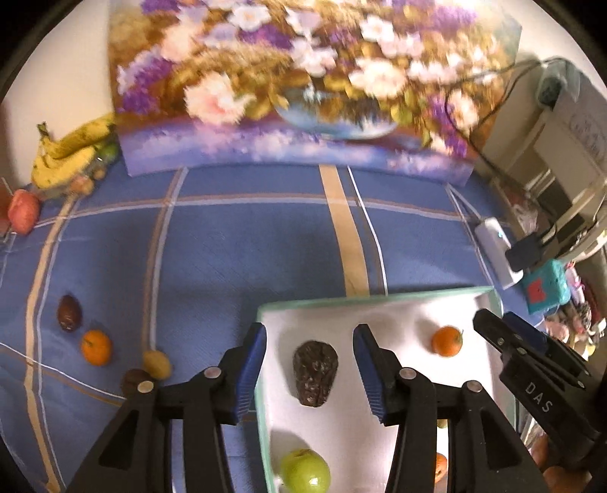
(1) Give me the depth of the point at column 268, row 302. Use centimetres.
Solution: 21.1 cm.
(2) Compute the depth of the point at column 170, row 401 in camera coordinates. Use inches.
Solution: 2.4 in.
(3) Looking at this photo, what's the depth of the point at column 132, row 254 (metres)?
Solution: 0.206 m.
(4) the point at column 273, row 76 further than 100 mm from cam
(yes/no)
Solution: Yes.
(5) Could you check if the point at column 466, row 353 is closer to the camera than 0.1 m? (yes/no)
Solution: No.
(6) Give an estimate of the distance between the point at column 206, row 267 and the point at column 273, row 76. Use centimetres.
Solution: 23.1 cm.
